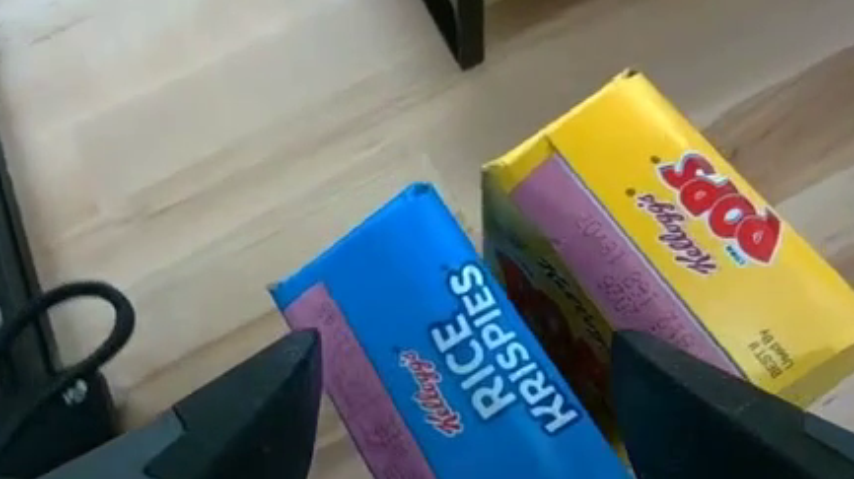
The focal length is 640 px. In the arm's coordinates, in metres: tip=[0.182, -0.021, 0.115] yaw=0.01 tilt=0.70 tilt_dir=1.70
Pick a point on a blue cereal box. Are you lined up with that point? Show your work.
Blue cereal box: pixel (501, 478)
Where the gripper would land if lowered straight down: (476, 373)
Error right in the picture ≈ 0.004 m
Error up in the picture ≈ -0.018 m
Picture right, in the arm's axes = (cos(yaw), sin(yaw)) = (cos(0.01), sin(0.01)) = (1.000, 0.010)
Picture up, in the arm's axes = (-sin(yaw), cos(yaw)) = (-0.010, 1.000)
Move = error right × picture right + error up × picture up = 0.004 × (1.000, 0.010) + (-0.018) × (-0.010, 1.000) = (0.004, -0.018) m
Target = tip + move = (0.182, -0.021) + (0.004, -0.018) = (0.186, -0.039) m
Length of the move = √(0.004² + (-0.018)²) = 0.018 m
Lined up (within 0.02 m)? 0.018 < 0.02, so yes
